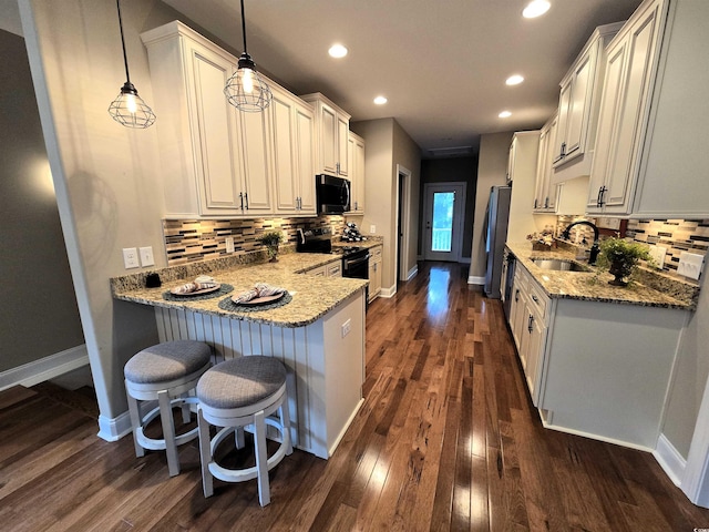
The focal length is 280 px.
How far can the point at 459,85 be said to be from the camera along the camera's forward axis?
321 centimetres

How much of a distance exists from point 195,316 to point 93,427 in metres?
1.06

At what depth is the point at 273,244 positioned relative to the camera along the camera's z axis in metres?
2.79

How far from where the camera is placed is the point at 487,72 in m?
2.89

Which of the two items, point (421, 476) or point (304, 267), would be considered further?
point (304, 267)

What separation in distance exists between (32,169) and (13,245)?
661 mm

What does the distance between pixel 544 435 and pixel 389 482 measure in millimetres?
1117

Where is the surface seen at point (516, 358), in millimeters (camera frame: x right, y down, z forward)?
(1626, 927, 2848)

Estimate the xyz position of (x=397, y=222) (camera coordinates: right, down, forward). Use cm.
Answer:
(78, -80, 518)

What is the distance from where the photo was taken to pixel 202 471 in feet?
4.98

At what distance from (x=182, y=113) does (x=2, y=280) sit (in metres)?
2.08

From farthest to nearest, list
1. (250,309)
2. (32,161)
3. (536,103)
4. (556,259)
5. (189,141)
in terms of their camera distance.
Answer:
1. (536,103)
2. (556,259)
3. (32,161)
4. (189,141)
5. (250,309)

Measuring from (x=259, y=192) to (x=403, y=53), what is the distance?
180 centimetres

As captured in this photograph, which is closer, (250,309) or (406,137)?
(250,309)

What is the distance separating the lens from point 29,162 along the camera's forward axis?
2391 millimetres

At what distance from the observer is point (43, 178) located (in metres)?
2.47

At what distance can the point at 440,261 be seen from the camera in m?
8.31

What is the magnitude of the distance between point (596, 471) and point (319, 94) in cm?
384

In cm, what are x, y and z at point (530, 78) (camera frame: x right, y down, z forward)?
(186, -199, 301)

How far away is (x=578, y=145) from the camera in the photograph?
221 centimetres

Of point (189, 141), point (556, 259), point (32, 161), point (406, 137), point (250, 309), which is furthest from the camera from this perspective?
point (406, 137)

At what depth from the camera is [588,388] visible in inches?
70.6

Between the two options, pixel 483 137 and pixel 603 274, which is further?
pixel 483 137
